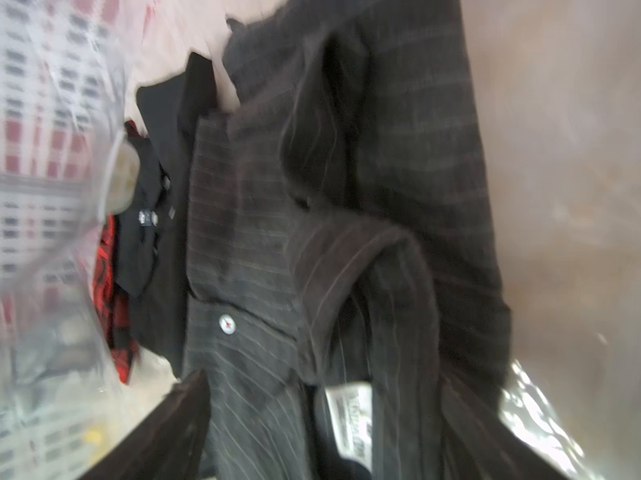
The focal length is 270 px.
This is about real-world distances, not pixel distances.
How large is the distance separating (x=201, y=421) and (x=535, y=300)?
13.1 centimetres

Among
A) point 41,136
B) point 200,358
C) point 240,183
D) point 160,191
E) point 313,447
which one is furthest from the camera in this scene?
point 41,136

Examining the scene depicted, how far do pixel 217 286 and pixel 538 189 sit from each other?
0.662 ft

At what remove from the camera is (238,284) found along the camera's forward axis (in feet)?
0.641

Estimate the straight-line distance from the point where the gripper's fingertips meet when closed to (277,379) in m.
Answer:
0.083

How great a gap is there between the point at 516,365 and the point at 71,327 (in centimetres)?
77.7

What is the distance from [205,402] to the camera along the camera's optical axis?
0.097 meters

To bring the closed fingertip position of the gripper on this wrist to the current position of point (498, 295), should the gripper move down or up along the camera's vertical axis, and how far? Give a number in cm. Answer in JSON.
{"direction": "up", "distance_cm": 2.9}

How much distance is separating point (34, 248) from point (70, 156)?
9.19 inches

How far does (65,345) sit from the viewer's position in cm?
55.4

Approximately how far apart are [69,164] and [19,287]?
0.305 metres

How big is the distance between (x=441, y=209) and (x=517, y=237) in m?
0.031

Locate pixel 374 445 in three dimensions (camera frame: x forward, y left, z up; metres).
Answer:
(0.100, -0.020, -0.070)

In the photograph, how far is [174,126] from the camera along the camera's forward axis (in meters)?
0.250

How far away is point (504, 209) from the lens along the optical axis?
0.114 m

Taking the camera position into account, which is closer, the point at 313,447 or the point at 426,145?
the point at 426,145

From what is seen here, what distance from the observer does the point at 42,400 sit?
1.554ft

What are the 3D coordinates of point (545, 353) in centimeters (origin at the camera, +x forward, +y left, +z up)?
(10.5, -8.5, -4.0)

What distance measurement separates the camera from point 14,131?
0.560 metres

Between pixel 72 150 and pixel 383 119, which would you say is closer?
pixel 383 119

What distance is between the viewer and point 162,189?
276 mm

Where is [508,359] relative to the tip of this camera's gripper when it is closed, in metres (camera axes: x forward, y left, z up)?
(0.013, -0.076, 0.006)

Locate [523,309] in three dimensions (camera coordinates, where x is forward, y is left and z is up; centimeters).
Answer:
(11.0, -8.0, -2.6)

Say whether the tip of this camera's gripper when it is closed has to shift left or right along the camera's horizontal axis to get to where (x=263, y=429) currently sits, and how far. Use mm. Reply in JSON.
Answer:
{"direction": "left", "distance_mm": 35}

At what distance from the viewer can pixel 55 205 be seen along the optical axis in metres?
0.711

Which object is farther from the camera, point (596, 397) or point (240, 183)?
point (240, 183)

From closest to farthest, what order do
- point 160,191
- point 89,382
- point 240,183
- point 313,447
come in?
1. point 313,447
2. point 240,183
3. point 160,191
4. point 89,382
